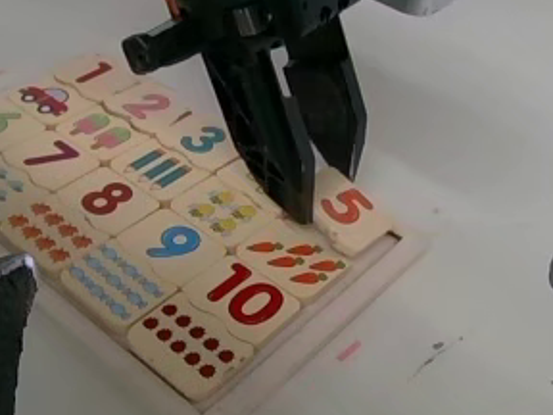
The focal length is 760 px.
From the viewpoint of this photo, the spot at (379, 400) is twenty-four centimetres away.
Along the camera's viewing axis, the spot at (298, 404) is twenty-four centimetres out.
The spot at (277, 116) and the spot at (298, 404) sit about ten centimetres from each other.
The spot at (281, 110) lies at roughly twenty-seven centimetres from the camera.
